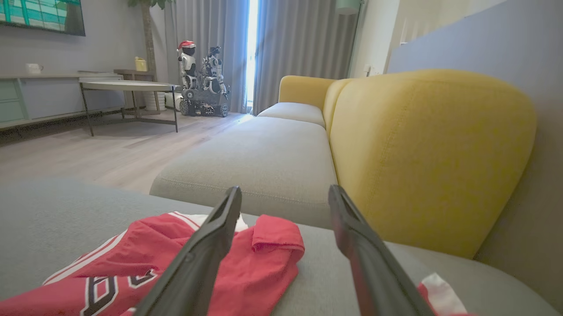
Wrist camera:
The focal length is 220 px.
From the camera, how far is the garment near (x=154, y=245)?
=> approximately 26.7 centimetres
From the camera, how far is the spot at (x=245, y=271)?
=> approximately 24.0 centimetres
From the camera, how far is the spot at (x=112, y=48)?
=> approximately 252.6 centimetres
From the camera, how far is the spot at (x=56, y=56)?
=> approximately 196.3 centimetres
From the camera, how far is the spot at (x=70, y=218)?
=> approximately 34.3 centimetres
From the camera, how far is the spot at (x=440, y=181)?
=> approximately 43.4 centimetres
